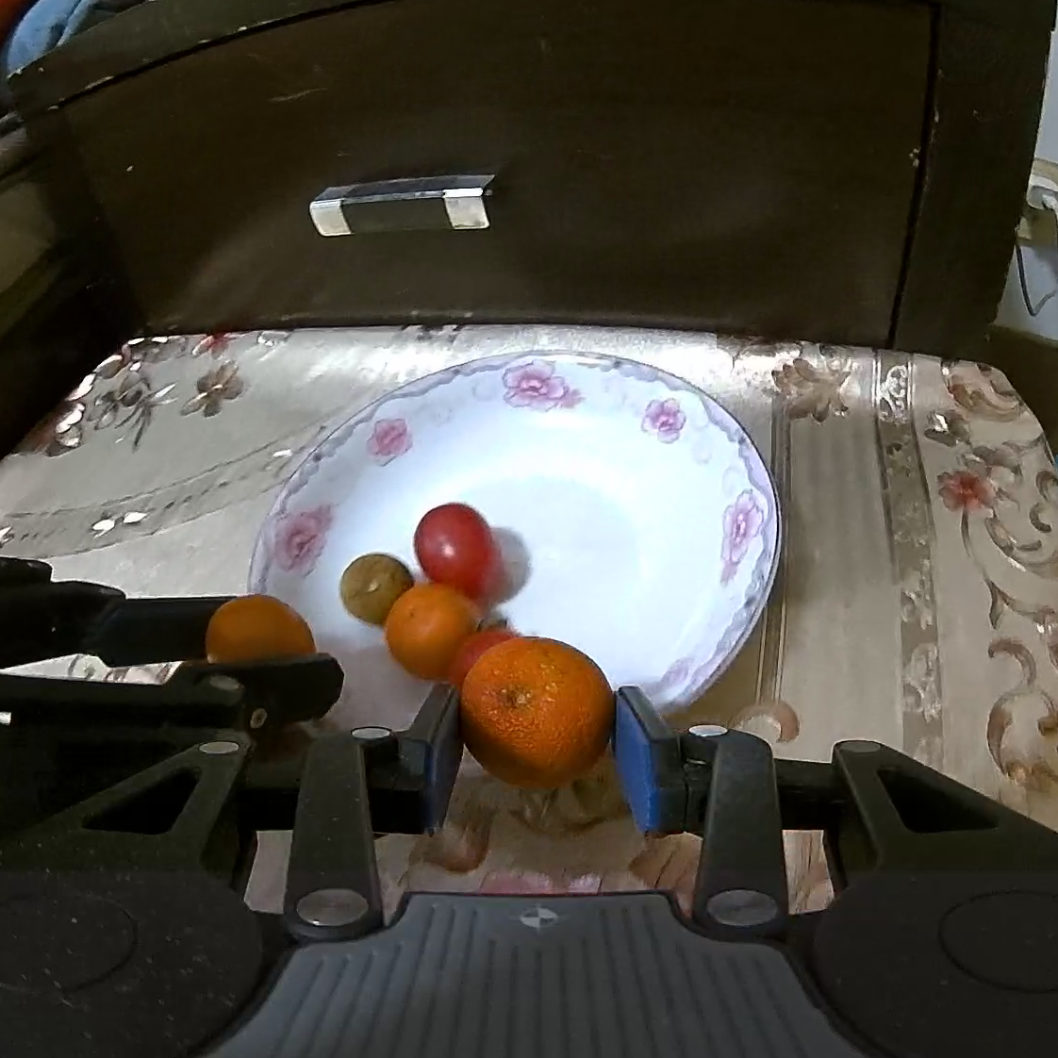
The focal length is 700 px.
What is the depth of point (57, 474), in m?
0.33
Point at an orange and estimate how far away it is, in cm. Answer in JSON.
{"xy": [258, 630], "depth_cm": 17.9}
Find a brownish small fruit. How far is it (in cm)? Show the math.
Pixel: (375, 586)
Edge pixels: (350, 615), (393, 557)
Span in pixels = sqrt((393 - 350)**2 + (615 - 557)**2) = 72 px
True span ~ 2.5 cm
Depth = focal length * true span / span in pixels = 700 * 2.5 / 72 = 24.3 cm
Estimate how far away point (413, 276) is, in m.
0.33
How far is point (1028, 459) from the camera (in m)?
0.24
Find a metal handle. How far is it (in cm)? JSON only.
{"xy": [404, 204], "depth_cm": 27.9}
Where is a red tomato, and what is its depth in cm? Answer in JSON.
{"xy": [454, 548], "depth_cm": 22.5}
